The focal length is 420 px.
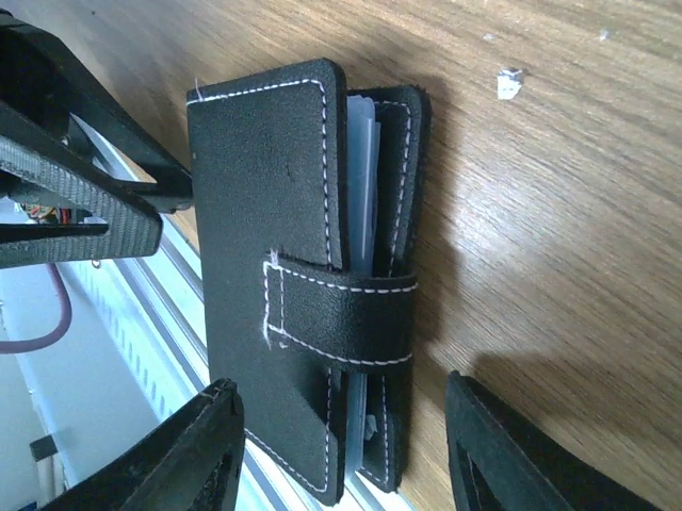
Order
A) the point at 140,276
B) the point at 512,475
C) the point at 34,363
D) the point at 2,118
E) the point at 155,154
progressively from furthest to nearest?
1. the point at 34,363
2. the point at 140,276
3. the point at 155,154
4. the point at 2,118
5. the point at 512,475

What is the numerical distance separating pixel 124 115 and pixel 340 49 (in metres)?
0.097

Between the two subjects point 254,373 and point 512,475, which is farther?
point 254,373

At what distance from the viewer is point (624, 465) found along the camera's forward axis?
0.077m

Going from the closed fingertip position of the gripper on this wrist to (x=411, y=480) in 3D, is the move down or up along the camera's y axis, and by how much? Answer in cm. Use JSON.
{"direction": "down", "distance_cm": 3.0}

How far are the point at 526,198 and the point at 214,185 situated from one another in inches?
3.19

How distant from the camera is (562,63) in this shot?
0.071 meters

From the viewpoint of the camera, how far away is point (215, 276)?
0.127 m

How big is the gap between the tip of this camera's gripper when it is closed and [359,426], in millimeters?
14

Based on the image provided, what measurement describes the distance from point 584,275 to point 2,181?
0.200 metres

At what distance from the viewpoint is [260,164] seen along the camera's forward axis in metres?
0.100

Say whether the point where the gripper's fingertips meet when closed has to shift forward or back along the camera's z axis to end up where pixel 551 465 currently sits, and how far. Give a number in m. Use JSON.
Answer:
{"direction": "back", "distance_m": 0.039}

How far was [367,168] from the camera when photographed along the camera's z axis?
0.285 ft

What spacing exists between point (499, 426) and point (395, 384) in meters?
0.038

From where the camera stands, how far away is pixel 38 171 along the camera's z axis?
4.54 inches

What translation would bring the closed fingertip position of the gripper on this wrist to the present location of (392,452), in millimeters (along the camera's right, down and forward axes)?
(13, 18, 12)

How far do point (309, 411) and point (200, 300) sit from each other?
0.325 ft

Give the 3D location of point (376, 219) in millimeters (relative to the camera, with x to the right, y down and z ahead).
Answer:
(8, -8, 94)

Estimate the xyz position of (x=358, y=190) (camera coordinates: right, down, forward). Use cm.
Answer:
(0.3, -1.4, 8.8)

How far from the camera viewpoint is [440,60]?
86mm

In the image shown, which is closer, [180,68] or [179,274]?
[180,68]

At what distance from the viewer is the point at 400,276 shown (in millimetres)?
92

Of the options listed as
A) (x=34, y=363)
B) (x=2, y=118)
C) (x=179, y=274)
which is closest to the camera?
(x=2, y=118)

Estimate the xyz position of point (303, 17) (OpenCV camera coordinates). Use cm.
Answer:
(-1.1, -6.4, 11.0)

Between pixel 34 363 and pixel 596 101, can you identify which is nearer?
pixel 596 101

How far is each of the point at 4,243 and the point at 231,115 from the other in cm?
8.3

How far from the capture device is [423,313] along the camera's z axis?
0.334ft
